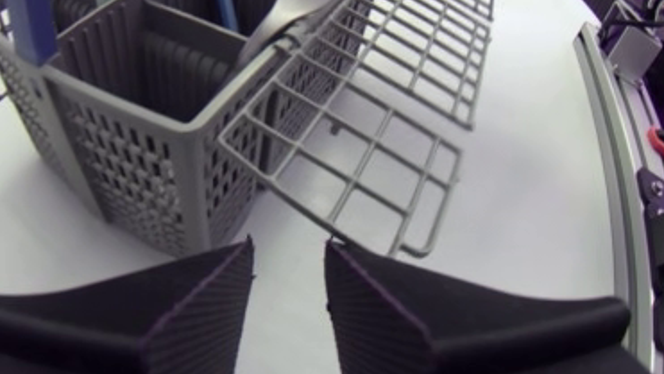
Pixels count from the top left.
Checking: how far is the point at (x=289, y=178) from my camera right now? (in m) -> about 0.251 m
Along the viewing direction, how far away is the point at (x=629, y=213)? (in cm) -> about 26.8 cm
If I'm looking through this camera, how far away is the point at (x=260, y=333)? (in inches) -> about 7.7 in
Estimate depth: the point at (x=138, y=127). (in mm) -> about 120 mm
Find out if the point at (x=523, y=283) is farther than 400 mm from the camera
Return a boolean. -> false
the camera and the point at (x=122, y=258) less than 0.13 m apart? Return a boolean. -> false
